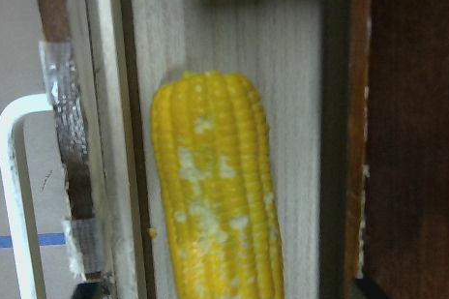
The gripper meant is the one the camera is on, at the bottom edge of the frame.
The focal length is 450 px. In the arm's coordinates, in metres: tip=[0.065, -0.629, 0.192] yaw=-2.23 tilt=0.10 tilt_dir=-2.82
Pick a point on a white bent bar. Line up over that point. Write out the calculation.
White bent bar: pixel (12, 146)
Where the gripper would land: (213, 264)
Offset right in the picture ~ -0.082 m
Offset up in the picture ~ 0.049 m
Picture right, in the arm's axes = (cos(yaw), sin(yaw)) = (cos(-2.23), sin(-2.23)) = (-0.612, -0.790)
Picture up, in the arm's axes = (-sin(yaw), cos(yaw)) = (0.790, -0.612)
Move = offset right * picture right + offset up * picture up = -0.082 * (-0.612, -0.790) + 0.049 * (0.790, -0.612) = (0.089, 0.035) m
New position = tip + move = (0.065, -0.629) + (0.089, 0.035) = (0.154, -0.594) m
Length of the move = sqrt(0.089**2 + 0.035**2) = 0.096 m
Lined up before the move (within 0.02 m)? 0.096 >= 0.02, so no
